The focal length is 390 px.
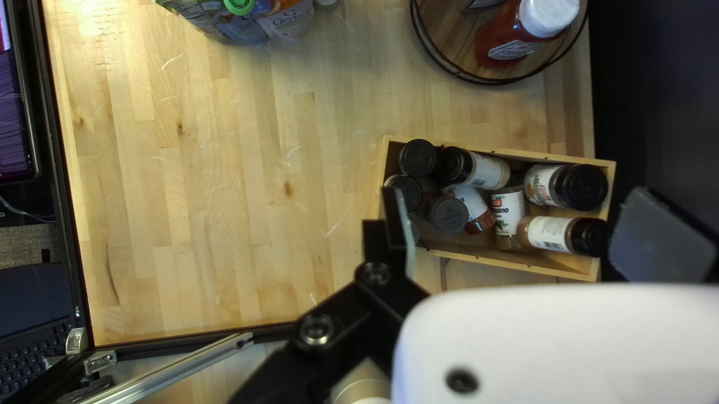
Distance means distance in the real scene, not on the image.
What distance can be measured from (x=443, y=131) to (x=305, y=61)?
0.23m

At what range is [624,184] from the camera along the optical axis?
0.74m

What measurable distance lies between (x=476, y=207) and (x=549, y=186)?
9.4 cm

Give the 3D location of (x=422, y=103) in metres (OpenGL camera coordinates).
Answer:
(0.104, 0.135, -0.574)

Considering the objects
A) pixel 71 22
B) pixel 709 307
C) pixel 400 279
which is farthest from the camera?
pixel 71 22

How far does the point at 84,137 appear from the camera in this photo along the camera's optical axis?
55.3 cm

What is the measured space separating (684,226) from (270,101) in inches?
20.19

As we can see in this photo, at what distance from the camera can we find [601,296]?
0.289 ft

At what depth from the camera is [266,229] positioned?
1.890ft

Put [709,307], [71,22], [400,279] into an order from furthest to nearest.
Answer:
1. [71,22]
2. [400,279]
3. [709,307]

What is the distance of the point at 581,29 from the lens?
546 millimetres

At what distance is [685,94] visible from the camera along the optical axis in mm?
612

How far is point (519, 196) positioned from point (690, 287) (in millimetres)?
469

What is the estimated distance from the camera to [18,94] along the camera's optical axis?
53.6 cm

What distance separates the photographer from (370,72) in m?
0.57

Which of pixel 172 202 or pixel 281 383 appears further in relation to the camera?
pixel 172 202

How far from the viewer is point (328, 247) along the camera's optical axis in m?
0.58

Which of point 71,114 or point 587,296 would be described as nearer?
point 587,296

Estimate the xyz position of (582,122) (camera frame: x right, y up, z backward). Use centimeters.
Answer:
(34.6, 11.0, -58.7)

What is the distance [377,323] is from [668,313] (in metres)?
0.07

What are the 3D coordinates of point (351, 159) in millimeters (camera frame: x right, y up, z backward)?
(0, 53, -575)

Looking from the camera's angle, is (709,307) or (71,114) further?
(71,114)

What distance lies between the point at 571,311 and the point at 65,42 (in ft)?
2.23
